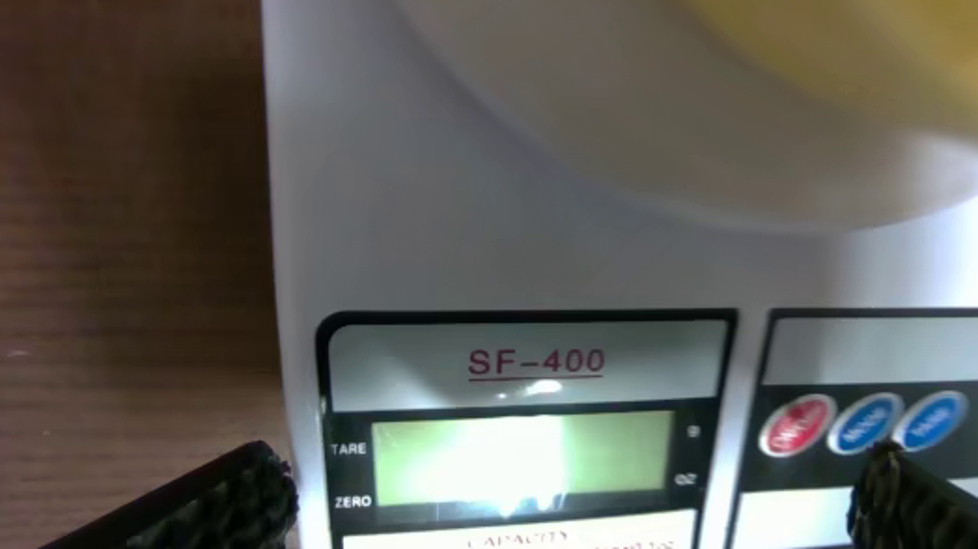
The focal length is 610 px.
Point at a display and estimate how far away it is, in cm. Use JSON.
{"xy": [506, 462], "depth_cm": 10.4}
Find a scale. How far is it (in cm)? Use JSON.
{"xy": [605, 368], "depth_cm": 10.1}
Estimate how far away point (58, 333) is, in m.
0.102
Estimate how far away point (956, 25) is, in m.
0.080
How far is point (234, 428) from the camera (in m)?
0.111
